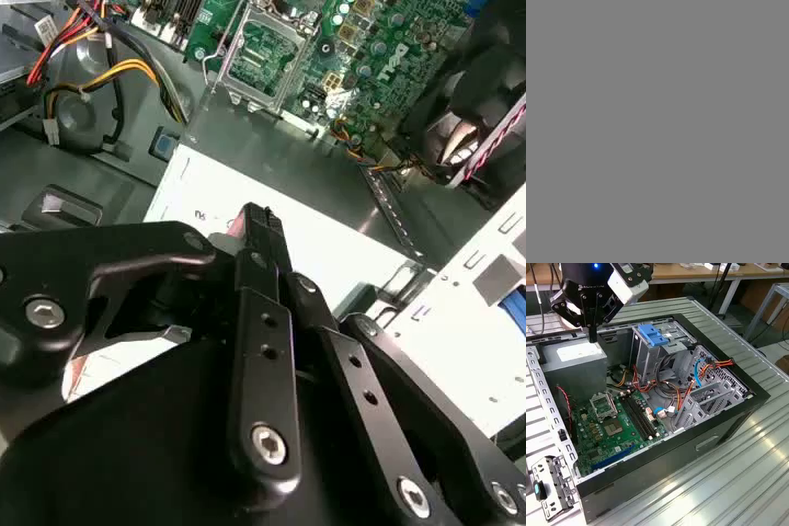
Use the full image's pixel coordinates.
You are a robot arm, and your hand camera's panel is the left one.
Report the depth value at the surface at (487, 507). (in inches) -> About 3.1 in.
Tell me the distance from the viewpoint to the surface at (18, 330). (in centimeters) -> I'd say 6.4 cm.
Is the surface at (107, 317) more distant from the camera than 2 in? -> Yes
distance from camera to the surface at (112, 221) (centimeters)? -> Roughly 29.6 cm from the viewpoint.
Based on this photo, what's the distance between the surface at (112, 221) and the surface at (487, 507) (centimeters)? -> Best guess: 27.0 cm.
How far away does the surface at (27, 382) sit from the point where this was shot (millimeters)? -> 68 mm from the camera.
